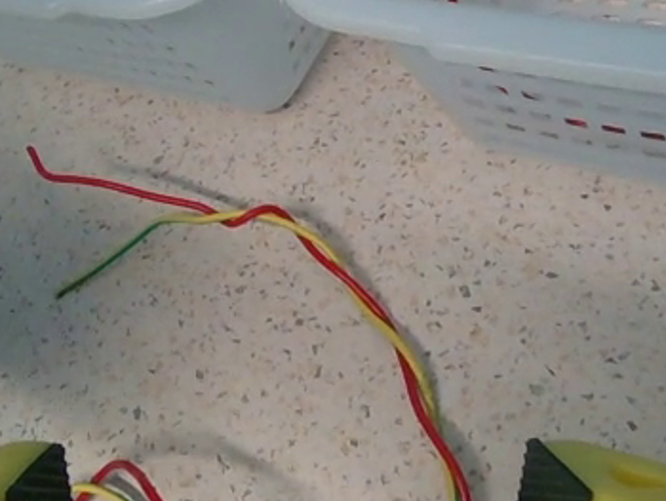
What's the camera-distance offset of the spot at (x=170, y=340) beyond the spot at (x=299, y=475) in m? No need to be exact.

0.04

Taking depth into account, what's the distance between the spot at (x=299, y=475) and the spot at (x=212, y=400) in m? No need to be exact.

0.04

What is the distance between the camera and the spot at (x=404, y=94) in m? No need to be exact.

0.31

